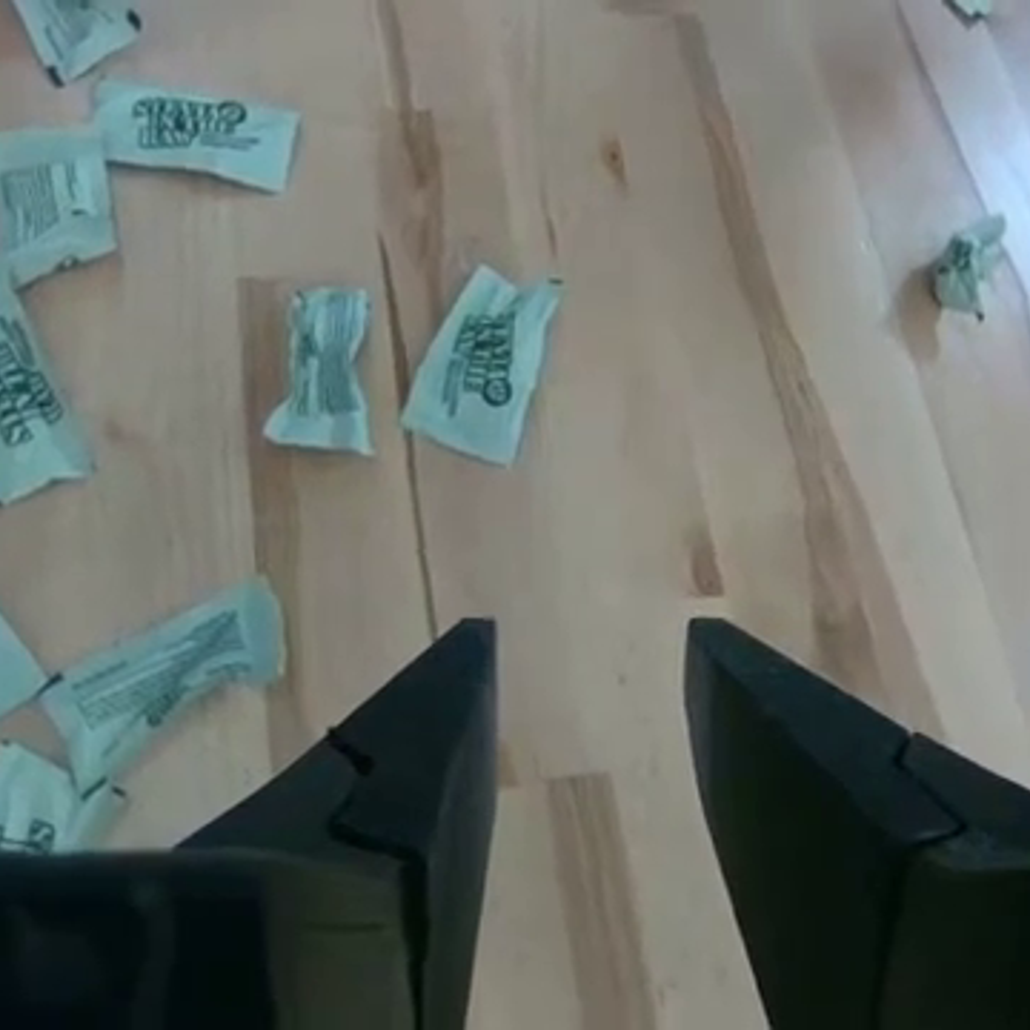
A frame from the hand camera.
**Camera-to-stray packet near (482, 367) range? Give it in inches. Round it.**
11

**Does the stray packet near (482, 367) have a width larger than 3in? Return a boolean.**
false

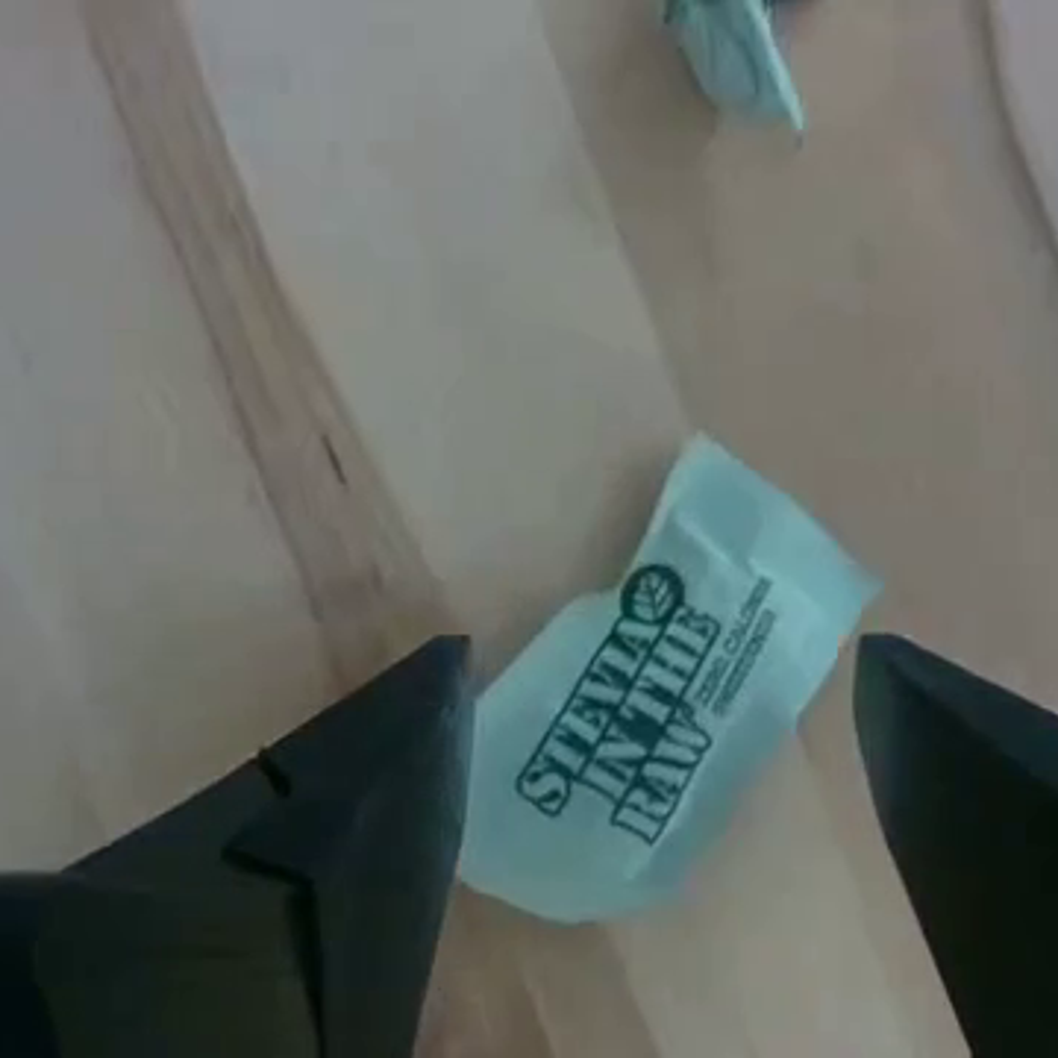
**Camera-to-pale green Stevia packet near (639, 715) range? Give it in inches. Round it.**
5

**Does the pale green Stevia packet near (639, 715) have a width larger than 0.69in? Return a boolean.**
true

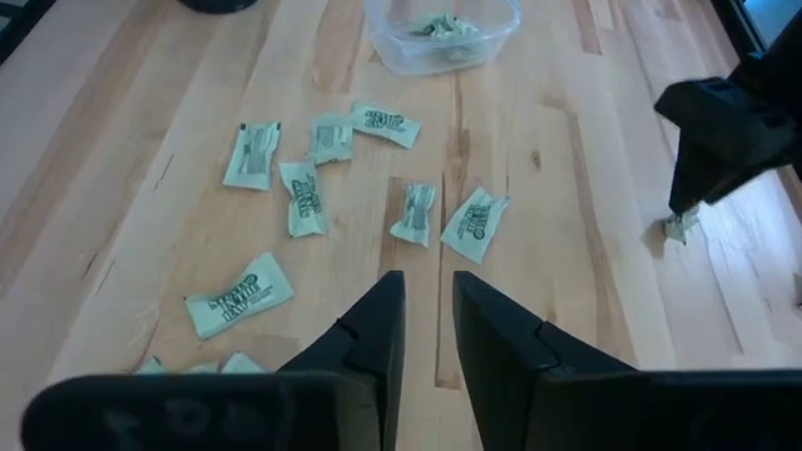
**Camera-to-pale green packet near (260, 292) range? Give it in inches. Round it.**
10

